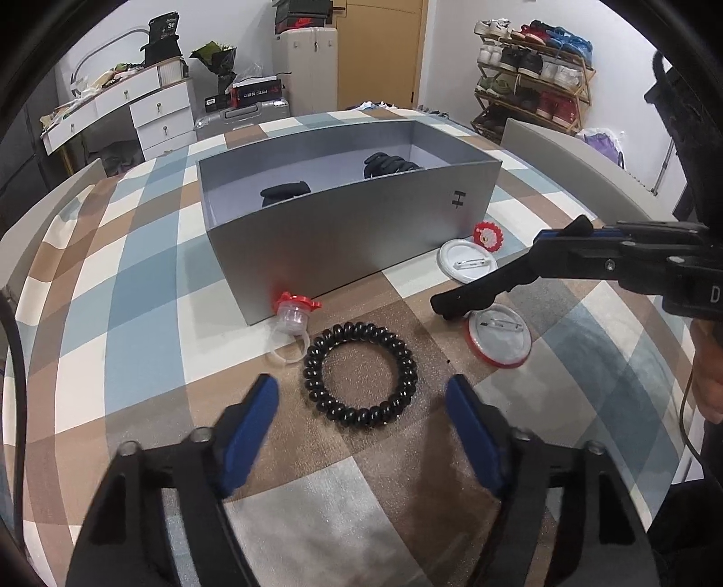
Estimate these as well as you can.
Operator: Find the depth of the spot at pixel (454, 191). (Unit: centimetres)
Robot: It's 14.6 cm away.
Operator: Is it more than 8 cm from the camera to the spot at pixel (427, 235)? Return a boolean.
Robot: True
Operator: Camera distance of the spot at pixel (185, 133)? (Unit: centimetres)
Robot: About 103.6 cm.
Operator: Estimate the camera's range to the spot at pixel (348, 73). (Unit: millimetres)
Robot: 1474 mm, roughly.
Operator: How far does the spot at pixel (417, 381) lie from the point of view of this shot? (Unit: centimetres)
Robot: Depth: 11.9 cm.
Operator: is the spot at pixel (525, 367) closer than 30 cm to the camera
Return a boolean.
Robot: True
